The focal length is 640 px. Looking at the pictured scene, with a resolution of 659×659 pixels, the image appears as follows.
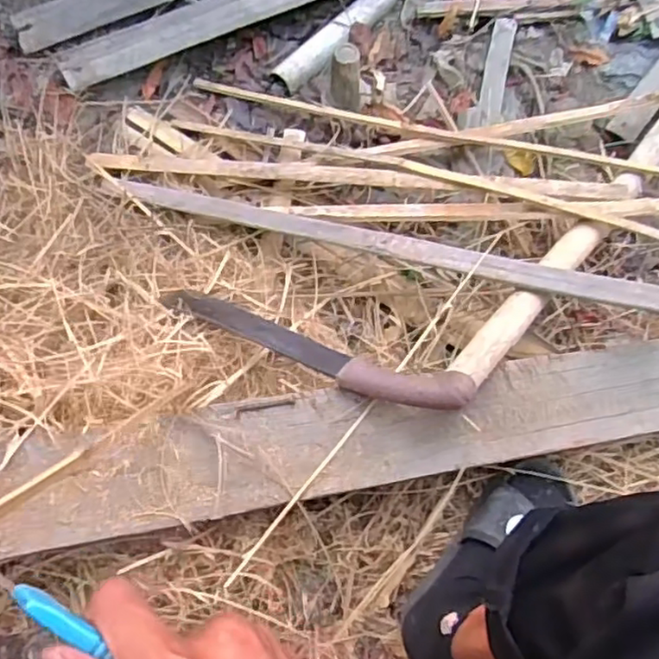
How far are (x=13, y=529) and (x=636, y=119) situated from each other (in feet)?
3.208

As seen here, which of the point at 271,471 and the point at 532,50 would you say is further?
the point at 532,50

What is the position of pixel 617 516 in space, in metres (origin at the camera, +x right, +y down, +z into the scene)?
(0.228, 0.149, 0.508)

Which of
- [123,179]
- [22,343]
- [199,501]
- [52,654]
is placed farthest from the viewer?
[123,179]

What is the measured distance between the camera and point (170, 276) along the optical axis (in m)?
0.825

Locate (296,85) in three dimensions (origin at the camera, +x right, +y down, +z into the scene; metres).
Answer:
(-0.051, -0.371, 1.007)

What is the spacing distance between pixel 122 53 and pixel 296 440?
0.656 meters

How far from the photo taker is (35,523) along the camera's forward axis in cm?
58.6

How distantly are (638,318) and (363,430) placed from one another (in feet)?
1.426

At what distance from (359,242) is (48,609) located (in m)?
0.616

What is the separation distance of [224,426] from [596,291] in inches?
16.26

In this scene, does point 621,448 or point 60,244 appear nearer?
point 621,448

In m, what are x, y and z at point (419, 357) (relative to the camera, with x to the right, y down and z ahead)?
(0.112, 0.036, 0.810)

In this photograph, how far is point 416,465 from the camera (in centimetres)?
64.5

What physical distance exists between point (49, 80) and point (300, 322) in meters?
0.543

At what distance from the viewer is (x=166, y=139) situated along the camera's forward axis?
93.8 centimetres

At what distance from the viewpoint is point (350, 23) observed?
3.436 feet

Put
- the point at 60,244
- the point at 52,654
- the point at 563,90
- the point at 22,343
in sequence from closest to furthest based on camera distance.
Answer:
the point at 52,654, the point at 22,343, the point at 60,244, the point at 563,90

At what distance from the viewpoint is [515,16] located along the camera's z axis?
1.051 meters

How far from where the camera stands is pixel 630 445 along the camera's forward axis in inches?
27.96

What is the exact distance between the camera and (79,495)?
1.956 feet

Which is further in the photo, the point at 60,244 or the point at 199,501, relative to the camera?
the point at 60,244

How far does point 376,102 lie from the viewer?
1.004 meters
